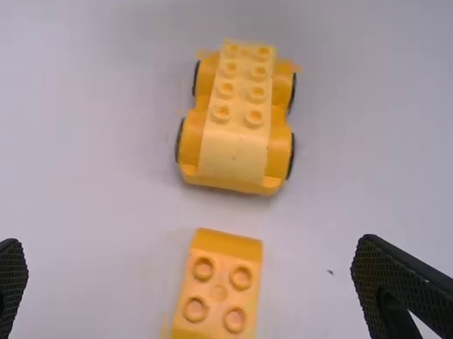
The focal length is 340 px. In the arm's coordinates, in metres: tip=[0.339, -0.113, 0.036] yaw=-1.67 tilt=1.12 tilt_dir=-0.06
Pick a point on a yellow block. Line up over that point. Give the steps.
Yellow block: pixel (217, 304)
Going straight down, the gripper lands at: (202, 300)
Gap right in the picture ≈ 0.006 m
Gap up in the picture ≈ -0.001 m
Picture right, in the arm's axes = (cos(yaw), sin(yaw)) = (cos(-1.67), sin(-1.67)) = (-0.099, -0.995)
Picture up, in the arm's axes = (-sin(yaw), cos(yaw)) = (0.995, -0.099)
Move = gap right × picture right + gap up × picture up = 0.006 × (-0.099, -0.995) + (-0.001) × (0.995, -0.099) = (-0.002, -0.006) m
New position = tip + move = (0.339, -0.113) + (-0.002, -0.006) = (0.337, -0.119) m
Distance to move = √((-0.002)² + (-0.006)²) = 0.006 m
Lined up to begin with (within 0.02 m)? 0.006 < 0.02, so yes
